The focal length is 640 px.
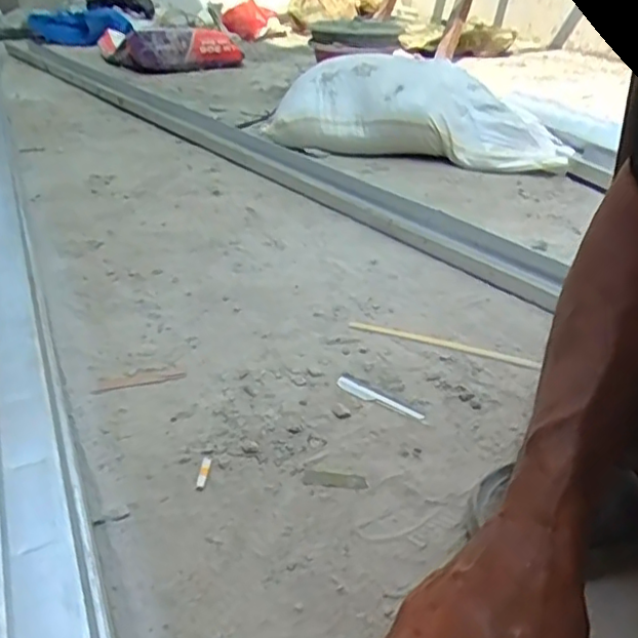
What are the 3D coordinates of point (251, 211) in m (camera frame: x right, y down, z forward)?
(-0.121, -0.193, 1.155)

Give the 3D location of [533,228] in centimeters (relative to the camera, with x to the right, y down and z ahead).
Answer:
(37.7, -15.9, 112.4)

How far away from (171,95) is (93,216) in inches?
37.63

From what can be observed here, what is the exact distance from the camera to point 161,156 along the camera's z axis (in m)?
1.407

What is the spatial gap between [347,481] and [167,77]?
1779 mm

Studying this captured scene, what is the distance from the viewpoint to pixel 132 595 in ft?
1.609

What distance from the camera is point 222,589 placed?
1.630 feet

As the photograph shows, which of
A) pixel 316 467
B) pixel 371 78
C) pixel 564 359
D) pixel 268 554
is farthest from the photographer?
pixel 371 78

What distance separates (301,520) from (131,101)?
155.2cm

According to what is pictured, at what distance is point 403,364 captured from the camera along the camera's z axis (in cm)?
75.8

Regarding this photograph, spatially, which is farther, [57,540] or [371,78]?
[371,78]

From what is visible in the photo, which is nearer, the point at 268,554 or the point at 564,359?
the point at 564,359

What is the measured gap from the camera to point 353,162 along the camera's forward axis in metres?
1.387

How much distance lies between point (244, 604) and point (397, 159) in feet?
3.621

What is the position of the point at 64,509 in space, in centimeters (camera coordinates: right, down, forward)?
(-19.8, 14.8, 49.8)

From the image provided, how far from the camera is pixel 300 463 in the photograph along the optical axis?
614 mm

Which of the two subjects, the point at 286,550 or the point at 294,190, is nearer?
the point at 286,550

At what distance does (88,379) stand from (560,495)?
1.838 ft

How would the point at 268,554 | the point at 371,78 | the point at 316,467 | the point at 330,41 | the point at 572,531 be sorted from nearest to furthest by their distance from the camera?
1. the point at 572,531
2. the point at 268,554
3. the point at 316,467
4. the point at 371,78
5. the point at 330,41

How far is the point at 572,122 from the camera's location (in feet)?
5.194

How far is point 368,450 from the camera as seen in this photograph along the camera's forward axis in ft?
2.071

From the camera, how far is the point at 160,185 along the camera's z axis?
4.218 feet

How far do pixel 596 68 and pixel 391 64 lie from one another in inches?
54.32
